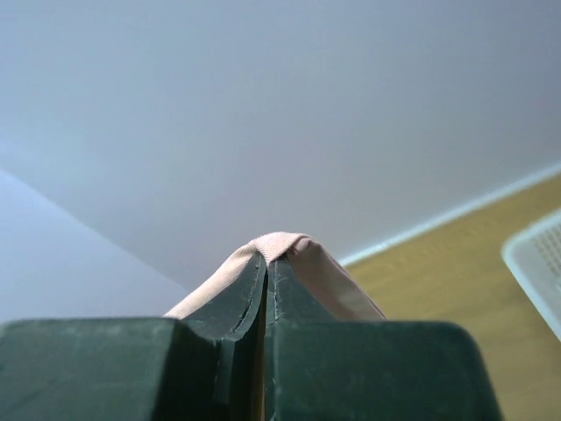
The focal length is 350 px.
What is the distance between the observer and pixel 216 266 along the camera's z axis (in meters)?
1.041

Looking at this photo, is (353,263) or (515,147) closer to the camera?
(515,147)

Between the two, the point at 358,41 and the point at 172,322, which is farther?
the point at 358,41

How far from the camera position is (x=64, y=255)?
90.7 centimetres

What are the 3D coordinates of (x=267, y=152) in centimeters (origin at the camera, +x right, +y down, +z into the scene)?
(-3.1, -13.2, 75.5)

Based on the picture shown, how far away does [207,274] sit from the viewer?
3.519 ft

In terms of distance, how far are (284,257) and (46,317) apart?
0.913m

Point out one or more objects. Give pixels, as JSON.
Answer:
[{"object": "cloth", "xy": [342, 285]}]

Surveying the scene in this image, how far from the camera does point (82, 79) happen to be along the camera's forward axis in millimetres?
674

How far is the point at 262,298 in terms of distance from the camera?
0.305ft

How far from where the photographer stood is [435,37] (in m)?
0.569

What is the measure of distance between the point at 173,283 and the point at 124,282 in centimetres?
15.8

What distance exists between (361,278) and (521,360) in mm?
397

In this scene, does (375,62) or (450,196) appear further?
(450,196)

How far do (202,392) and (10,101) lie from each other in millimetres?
902

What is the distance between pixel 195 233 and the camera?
0.955 meters

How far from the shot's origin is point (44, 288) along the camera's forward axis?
83.6 centimetres

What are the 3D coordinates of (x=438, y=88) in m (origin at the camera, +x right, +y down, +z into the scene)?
(0.284, -0.226, 0.623)
